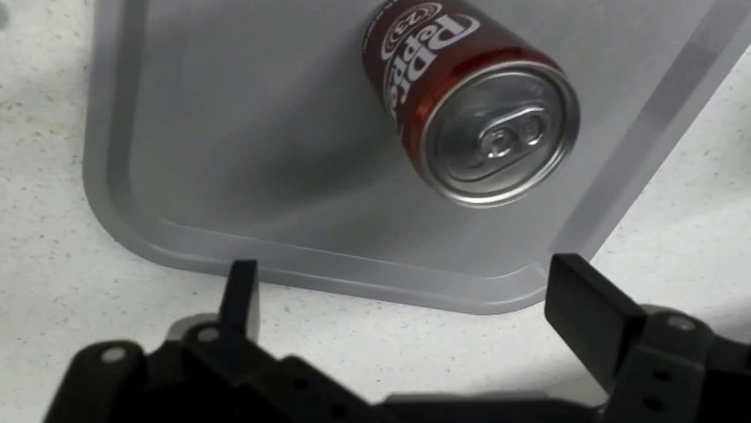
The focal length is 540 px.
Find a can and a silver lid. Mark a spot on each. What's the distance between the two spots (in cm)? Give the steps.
Can: at (478, 99), depth ≈ 17.3 cm
Silver lid: at (501, 130), depth ≈ 17.9 cm
Difference in the image plane ≈ 1.3 cm
Depth difference = 17.9 - 17.3 = 0.6 cm
Total distance = √(difference in the image plane² + depth difference²) = √(1.3² + 0.6²) = 1.4 cm
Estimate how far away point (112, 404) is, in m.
0.09
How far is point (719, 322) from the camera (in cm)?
41.3
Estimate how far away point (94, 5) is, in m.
0.24
